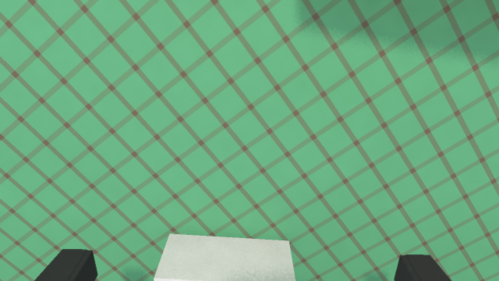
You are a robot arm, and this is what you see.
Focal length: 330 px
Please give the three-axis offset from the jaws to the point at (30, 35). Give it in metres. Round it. left by 0.07 meters, then up by 0.06 meters, then forward by 0.03 meters
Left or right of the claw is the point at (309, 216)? right
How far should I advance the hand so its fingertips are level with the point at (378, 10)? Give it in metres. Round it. about 0.03 meters
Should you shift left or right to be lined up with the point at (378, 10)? right
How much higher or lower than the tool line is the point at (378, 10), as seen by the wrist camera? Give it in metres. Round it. up by 0.07 meters
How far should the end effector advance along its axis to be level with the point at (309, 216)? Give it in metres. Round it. about 0.03 meters
